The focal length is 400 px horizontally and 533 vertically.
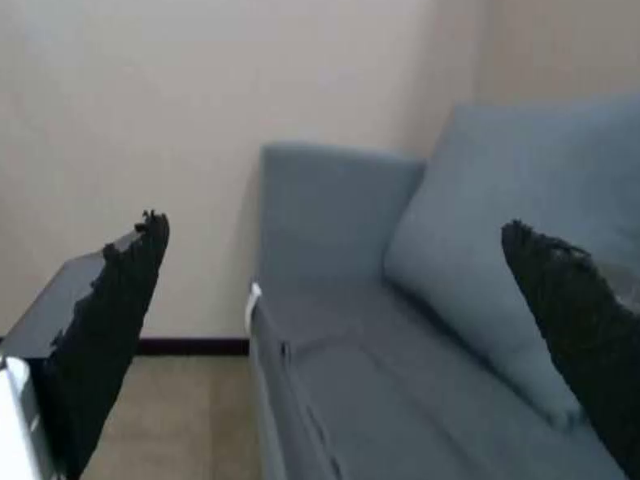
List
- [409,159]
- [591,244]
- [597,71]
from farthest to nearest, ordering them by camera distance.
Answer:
[409,159] → [597,71] → [591,244]

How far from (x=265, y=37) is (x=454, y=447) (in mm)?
1039

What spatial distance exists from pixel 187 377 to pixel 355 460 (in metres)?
0.863

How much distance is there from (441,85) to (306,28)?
0.506 metres

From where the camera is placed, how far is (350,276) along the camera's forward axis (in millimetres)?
1211

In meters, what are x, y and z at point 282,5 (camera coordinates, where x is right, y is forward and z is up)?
(-0.119, 1.235, 0.558)

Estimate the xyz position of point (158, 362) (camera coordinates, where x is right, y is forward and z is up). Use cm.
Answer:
(-52.5, 125.8, -29.8)

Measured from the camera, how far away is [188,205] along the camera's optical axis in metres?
1.257

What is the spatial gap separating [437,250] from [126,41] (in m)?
0.991

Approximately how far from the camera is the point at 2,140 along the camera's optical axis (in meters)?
1.091

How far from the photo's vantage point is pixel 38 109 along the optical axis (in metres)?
1.104

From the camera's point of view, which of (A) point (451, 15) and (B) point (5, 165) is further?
(A) point (451, 15)

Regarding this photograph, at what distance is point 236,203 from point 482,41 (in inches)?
38.29

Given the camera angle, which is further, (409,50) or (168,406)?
(409,50)

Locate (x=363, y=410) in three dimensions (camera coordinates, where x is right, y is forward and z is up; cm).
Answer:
(6.5, 60.2, -19.2)

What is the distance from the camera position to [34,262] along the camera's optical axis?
115.7cm

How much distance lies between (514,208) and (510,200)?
0.021 meters

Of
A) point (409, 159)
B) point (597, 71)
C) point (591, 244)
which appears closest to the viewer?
point (591, 244)

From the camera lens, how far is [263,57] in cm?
124.6

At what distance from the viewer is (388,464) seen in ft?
1.662

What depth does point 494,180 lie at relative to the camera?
90.2 cm

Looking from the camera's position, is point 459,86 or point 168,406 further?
point 459,86

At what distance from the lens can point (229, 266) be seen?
52.10 inches
